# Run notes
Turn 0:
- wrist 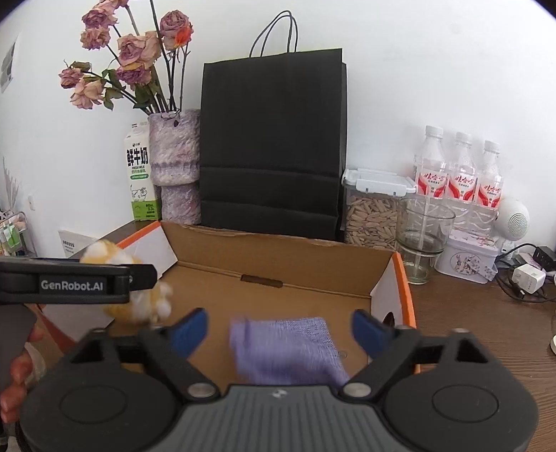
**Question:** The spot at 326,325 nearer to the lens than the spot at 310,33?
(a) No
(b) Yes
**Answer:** b

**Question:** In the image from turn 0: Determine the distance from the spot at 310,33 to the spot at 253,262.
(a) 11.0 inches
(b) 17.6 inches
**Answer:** b

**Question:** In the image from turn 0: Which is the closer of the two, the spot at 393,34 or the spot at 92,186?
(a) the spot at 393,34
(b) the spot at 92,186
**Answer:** a

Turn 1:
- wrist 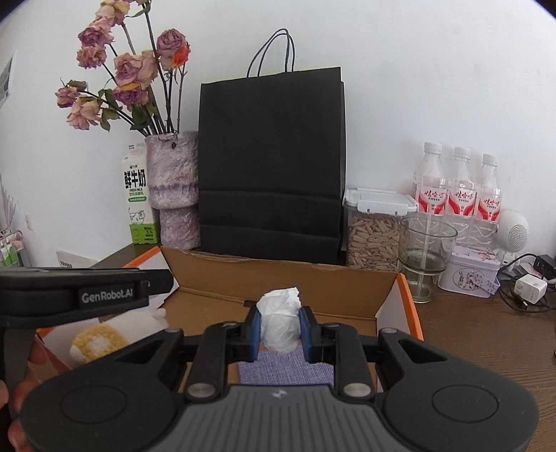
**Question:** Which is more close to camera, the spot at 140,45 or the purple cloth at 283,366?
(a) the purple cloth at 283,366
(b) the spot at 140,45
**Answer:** a

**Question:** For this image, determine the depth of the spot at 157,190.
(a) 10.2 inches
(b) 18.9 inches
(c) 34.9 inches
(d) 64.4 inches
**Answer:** b

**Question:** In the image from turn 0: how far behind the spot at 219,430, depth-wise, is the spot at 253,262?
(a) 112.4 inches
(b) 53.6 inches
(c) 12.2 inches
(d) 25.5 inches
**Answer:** c

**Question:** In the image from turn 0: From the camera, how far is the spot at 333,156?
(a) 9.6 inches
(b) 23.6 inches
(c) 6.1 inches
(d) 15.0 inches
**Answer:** d

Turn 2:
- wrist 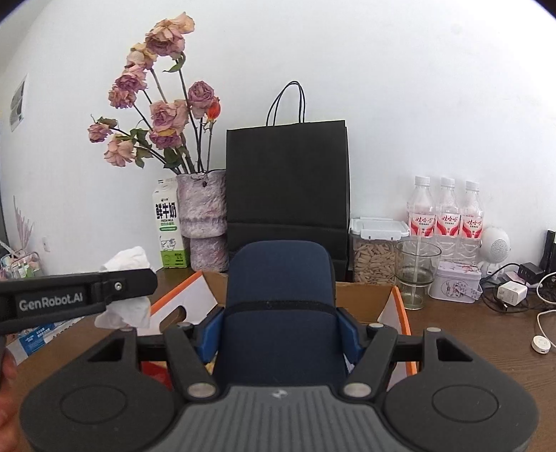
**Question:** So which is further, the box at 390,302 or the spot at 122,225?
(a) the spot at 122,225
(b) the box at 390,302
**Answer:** a

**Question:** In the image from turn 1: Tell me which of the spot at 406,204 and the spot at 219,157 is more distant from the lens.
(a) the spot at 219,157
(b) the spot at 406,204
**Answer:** a

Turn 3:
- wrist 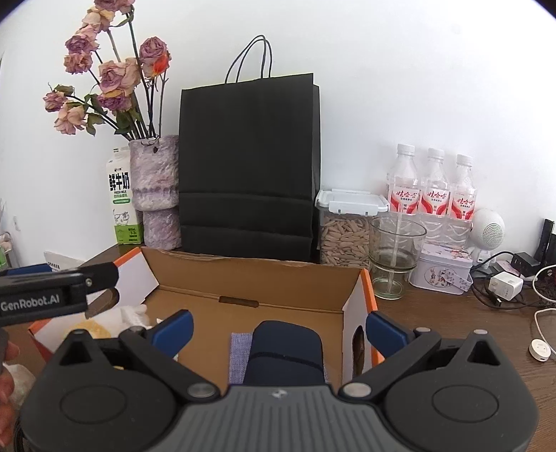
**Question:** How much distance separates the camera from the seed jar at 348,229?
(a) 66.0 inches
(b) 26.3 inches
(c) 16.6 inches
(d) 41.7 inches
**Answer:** c

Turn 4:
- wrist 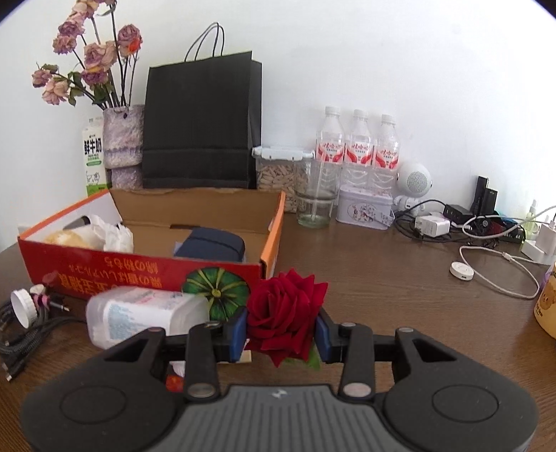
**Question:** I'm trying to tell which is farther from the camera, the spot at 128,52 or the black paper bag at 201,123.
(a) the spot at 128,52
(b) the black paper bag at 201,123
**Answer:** b

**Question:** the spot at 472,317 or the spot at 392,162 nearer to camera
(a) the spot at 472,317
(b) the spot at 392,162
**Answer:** a

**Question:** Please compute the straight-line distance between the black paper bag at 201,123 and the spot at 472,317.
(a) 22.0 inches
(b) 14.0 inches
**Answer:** a

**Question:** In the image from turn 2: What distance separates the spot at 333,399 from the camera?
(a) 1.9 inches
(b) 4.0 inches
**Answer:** a

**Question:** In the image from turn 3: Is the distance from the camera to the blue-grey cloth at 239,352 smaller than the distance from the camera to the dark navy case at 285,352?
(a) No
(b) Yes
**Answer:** a

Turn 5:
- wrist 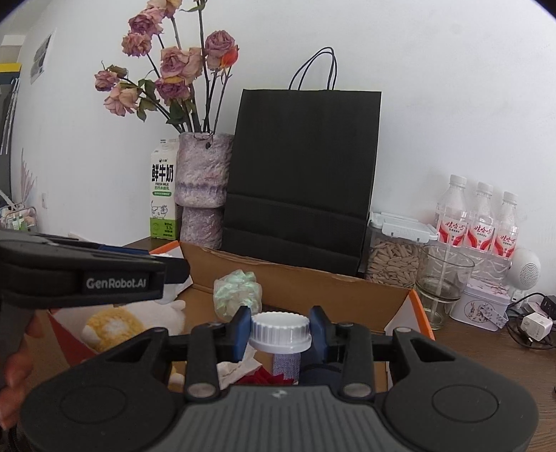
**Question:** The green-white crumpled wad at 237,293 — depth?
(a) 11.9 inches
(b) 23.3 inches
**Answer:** a

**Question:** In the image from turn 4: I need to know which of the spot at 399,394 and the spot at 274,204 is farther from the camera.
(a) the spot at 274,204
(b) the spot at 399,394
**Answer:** a

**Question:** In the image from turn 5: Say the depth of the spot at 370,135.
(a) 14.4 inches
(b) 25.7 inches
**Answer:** a

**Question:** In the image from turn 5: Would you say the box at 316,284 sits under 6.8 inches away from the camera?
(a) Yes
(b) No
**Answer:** b

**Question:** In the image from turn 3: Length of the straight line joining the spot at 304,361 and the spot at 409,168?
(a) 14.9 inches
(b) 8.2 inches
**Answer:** a

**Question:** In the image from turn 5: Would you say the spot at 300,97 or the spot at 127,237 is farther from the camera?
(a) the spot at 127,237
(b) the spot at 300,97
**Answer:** a

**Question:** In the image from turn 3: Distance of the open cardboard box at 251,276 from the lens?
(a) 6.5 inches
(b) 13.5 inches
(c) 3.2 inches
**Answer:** b

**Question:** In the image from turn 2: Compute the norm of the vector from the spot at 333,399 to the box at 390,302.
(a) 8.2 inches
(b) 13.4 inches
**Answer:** b

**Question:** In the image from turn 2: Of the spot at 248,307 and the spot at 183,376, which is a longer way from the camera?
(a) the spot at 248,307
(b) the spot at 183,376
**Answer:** a

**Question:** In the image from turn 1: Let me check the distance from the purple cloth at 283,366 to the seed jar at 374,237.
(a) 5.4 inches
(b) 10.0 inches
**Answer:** b

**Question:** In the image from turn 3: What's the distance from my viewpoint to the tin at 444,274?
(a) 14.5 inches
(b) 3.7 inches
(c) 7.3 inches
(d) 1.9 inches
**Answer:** a

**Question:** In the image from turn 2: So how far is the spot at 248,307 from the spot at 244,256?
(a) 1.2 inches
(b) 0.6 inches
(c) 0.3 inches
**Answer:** a

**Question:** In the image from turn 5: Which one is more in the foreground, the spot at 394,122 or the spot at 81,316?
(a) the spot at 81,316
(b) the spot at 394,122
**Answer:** a

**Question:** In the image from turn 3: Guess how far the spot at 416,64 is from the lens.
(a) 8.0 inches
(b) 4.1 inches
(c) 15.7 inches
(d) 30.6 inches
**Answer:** c

